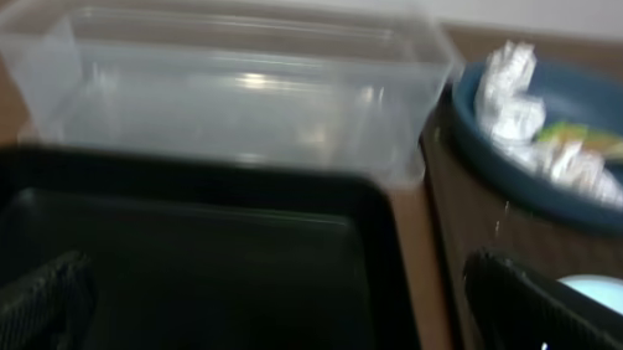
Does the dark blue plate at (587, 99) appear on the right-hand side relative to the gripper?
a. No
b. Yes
b
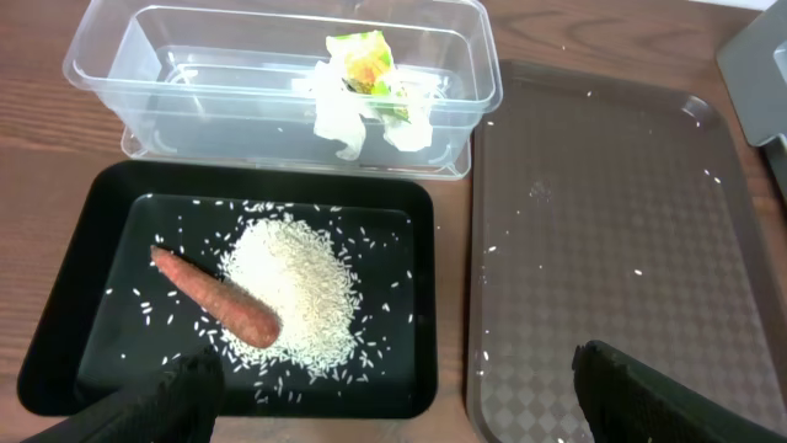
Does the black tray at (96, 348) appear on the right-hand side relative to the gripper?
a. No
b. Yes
a
